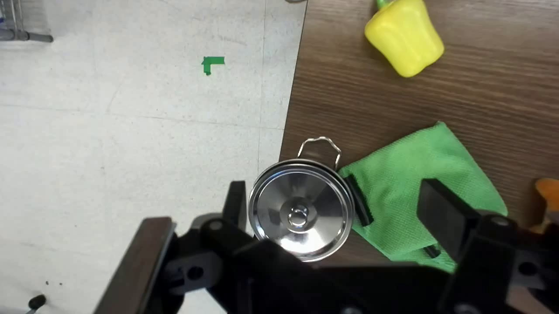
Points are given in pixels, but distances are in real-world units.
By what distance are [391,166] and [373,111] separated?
5.5 centimetres

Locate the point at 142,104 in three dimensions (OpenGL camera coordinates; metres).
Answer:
(-0.499, 0.194, -1.169)

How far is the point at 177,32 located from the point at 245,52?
24.2cm

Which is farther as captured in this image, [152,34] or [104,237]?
[104,237]

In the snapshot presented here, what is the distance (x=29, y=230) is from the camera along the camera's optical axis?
1.419m

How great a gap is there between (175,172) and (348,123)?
3.360ft

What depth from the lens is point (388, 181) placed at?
0.979 feet

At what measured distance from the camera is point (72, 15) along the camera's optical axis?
1.133 m

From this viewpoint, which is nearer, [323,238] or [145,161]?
[323,238]

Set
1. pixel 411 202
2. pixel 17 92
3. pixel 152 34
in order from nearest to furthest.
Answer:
pixel 411 202 < pixel 152 34 < pixel 17 92

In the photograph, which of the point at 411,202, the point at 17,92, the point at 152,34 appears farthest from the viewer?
the point at 17,92

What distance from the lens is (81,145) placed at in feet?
4.135

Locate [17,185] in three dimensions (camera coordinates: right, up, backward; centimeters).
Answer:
(-111.5, -11.6, -136.6)

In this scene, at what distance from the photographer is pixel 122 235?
133.6 centimetres

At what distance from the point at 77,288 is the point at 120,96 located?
0.923 metres

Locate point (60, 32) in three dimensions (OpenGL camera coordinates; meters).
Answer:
(-0.789, 0.456, -1.158)

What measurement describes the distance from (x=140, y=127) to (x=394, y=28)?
1.126 meters

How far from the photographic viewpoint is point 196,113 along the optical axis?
1140 millimetres

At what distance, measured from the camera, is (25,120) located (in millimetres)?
1281

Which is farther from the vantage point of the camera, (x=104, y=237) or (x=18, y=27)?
(x=104, y=237)

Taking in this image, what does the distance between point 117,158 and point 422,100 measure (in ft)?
4.011

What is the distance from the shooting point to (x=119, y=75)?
1.156 metres

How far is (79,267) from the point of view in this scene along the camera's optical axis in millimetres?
1421
